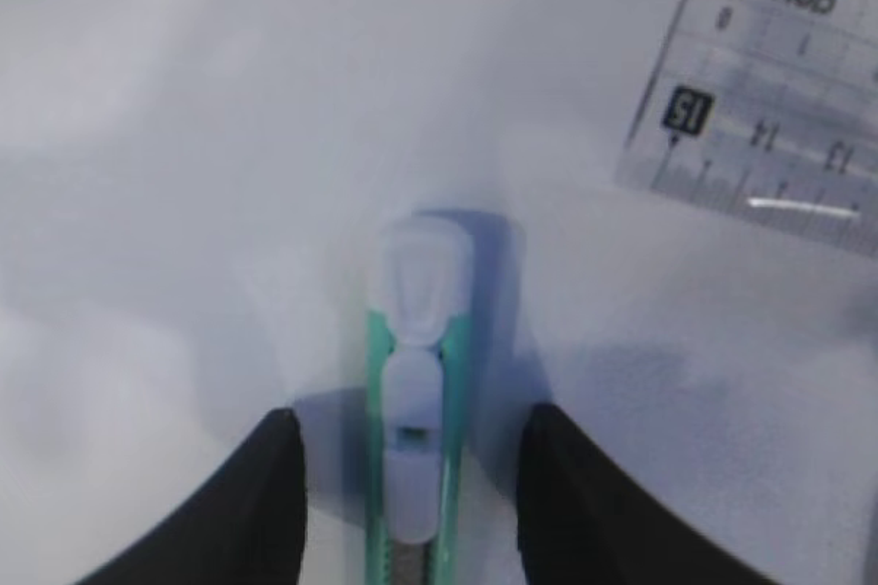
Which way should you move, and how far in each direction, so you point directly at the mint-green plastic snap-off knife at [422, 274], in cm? right by 0.2 and up by 3.1
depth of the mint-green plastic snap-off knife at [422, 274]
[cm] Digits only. 10.3
